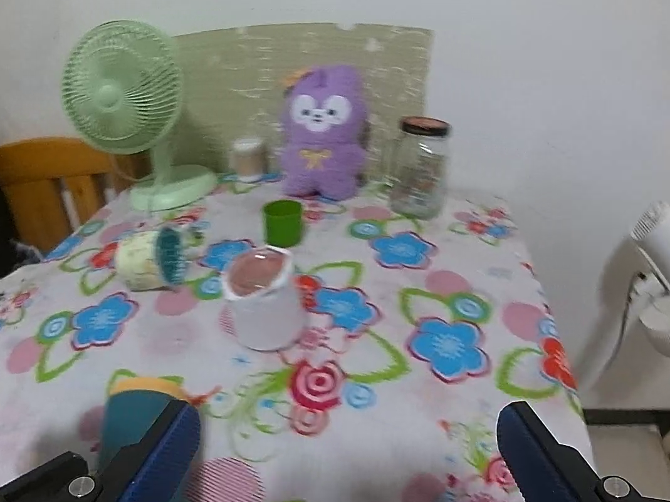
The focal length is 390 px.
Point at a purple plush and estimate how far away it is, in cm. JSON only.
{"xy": [324, 114], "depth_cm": 54.2}
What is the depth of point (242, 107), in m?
0.622
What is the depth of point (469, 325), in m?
0.378
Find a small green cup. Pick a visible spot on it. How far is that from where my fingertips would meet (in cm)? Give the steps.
Where the fingertips would meet: pixel (351, 404), depth: about 12.9 cm
Small green cup: pixel (282, 215), depth: about 45.7 cm
Forward = object depth - fingertip depth = 45.7 - 12.9 = 32.8 cm
Right of the fingertips: about -8.1 cm
Down from the fingertips: about -13.7 cm
Distance = sqrt(forward^2 + right^2 + down^2) = sqrt(32.8^2 + (-8.1)^2 + (-13.7)^2) = 36.5 cm
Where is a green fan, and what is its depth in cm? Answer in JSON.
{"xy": [123, 80], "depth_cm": 40.4}
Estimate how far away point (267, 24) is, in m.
0.522
